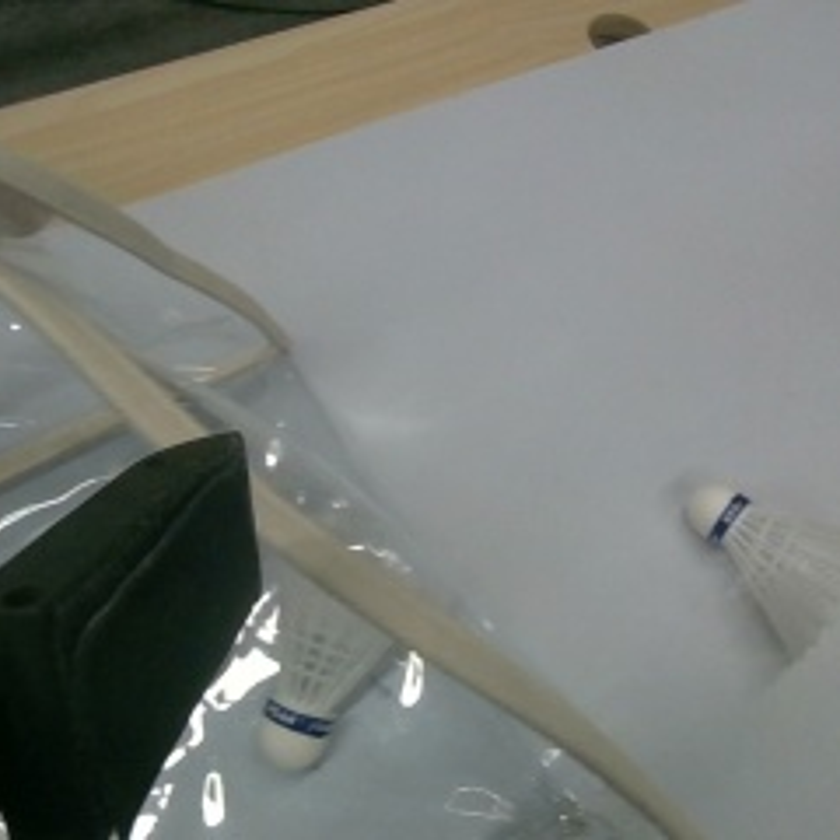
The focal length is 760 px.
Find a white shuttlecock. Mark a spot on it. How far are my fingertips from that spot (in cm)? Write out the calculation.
Where the fingertips would meet: at (580, 470), depth ≈ 11.4 cm
White shuttlecock: at (796, 554), depth ≈ 36.1 cm
Forward = object depth - fingertip depth = 36.1 - 11.4 = 24.7 cm
Right of the fingertips ≈ 12.4 cm
Down from the fingertips ≈ 5.7 cm
Straight-line distance = √(forward² + right² + down²) = √(24.7² + 12.4² + 5.7²) = 28.2 cm
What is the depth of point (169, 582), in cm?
7.1
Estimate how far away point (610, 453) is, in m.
0.36
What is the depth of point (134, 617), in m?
0.07
